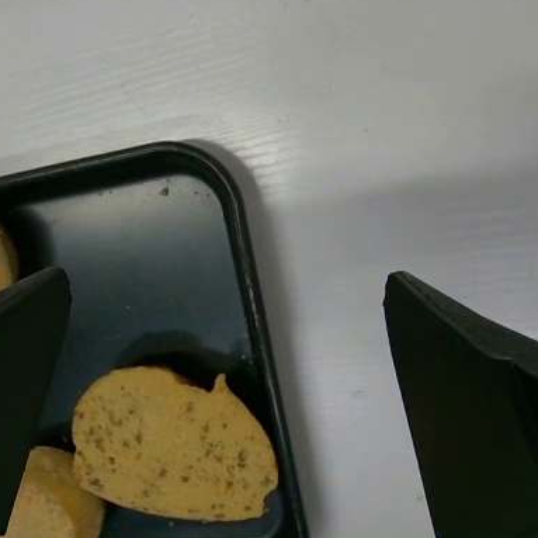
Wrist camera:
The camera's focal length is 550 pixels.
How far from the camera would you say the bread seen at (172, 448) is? Approximately 28.0 cm
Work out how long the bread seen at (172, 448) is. Approximately 10.8 cm
